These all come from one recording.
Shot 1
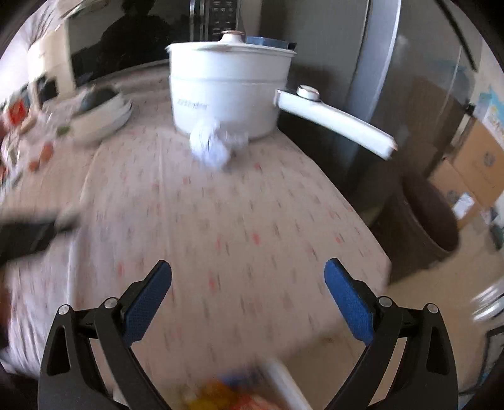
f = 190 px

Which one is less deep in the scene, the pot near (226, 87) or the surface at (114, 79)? the pot near (226, 87)
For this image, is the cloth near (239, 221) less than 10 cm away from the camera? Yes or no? no
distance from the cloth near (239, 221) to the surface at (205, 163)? 11.7 cm
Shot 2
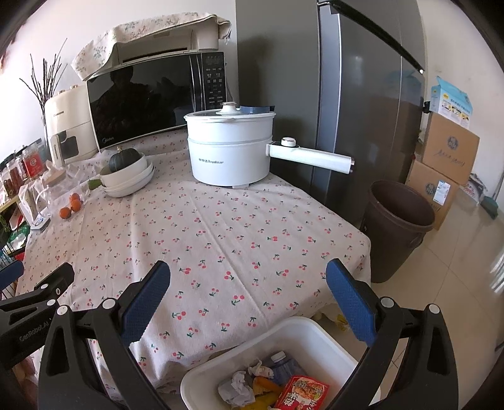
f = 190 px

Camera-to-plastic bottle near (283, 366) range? 31.5 cm
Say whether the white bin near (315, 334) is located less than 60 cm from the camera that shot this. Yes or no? yes
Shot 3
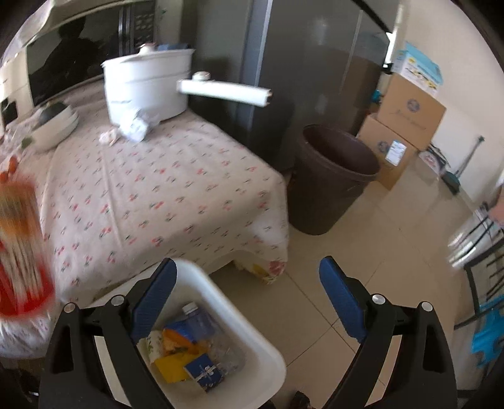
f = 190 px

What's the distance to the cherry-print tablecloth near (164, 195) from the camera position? 24.5 cm
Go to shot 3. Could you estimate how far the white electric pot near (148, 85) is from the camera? 30.9 cm
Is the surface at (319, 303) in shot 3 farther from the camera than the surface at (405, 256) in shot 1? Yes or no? yes
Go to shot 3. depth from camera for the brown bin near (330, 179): 43.1 cm
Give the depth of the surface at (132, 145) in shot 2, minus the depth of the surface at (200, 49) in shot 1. 34.9 cm
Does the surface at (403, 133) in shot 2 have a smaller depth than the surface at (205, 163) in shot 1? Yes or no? no
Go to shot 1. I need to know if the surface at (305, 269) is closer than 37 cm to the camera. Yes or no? yes
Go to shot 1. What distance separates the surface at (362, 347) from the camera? 13.6 cm
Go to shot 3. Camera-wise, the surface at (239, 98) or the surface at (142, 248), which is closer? the surface at (142, 248)
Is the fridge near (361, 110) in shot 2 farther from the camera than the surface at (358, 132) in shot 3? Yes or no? no
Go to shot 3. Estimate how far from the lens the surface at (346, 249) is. 61.3 cm
